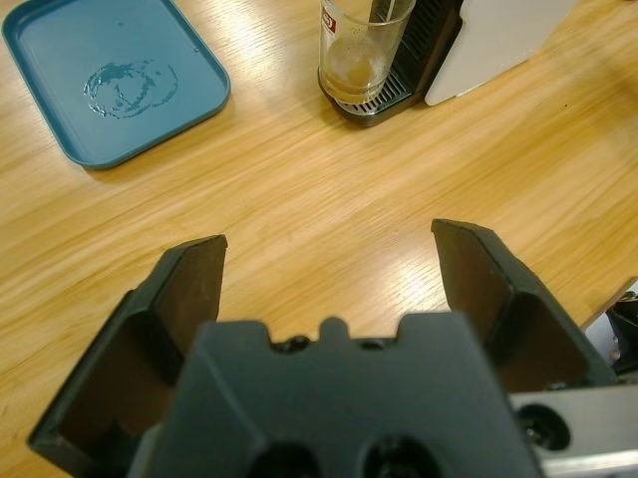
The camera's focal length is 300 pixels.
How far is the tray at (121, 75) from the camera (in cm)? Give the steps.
Physical size ≈ 17.1 cm
Edge pixels: (37, 101), (188, 22)
Size in the image = √((188 − 37)² + (101 − 22)²) = 170 px
Distance from the camera = focal length × physical size ÷ size in the image = 300 × 17.1 ÷ 170 = 30.2 cm
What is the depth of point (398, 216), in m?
0.29
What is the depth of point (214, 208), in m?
0.28
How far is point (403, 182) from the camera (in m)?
0.30
